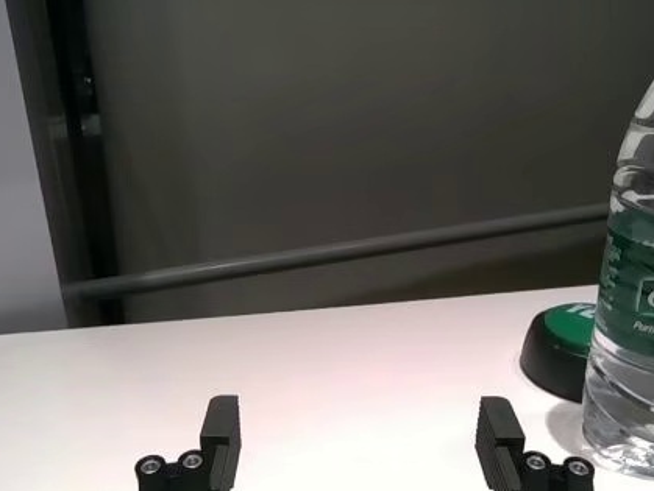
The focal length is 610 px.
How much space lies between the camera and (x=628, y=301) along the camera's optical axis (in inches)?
11.06

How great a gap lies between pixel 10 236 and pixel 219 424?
37.1 centimetres

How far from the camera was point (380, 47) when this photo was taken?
868 mm

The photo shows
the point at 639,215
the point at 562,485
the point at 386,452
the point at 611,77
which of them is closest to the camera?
the point at 562,485

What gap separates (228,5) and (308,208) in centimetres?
30.0

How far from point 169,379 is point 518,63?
0.77m

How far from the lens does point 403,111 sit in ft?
2.98

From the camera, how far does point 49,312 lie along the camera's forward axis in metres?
0.48

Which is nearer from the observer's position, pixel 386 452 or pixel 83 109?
pixel 386 452

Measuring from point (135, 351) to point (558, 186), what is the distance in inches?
32.15

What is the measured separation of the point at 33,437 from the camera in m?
0.34

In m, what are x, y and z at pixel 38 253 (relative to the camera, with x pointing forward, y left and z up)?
(0.469, 0.222, -0.006)

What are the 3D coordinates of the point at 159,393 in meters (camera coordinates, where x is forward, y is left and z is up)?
(0.379, 0.104, -0.092)

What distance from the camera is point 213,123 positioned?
834 mm

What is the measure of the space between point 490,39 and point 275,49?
0.33 metres

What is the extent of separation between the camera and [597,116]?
1.01 m

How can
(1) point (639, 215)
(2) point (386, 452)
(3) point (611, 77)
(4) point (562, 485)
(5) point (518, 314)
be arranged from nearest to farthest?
1. (4) point (562, 485)
2. (1) point (639, 215)
3. (2) point (386, 452)
4. (5) point (518, 314)
5. (3) point (611, 77)

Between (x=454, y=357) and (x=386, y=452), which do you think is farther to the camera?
(x=454, y=357)

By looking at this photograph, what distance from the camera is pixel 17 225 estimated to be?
0.46 meters

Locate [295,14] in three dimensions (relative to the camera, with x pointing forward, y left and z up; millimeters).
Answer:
(820, 42, 310)

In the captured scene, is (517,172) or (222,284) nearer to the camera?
(222,284)

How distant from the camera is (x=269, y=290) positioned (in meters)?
0.95

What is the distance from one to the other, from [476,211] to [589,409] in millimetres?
705
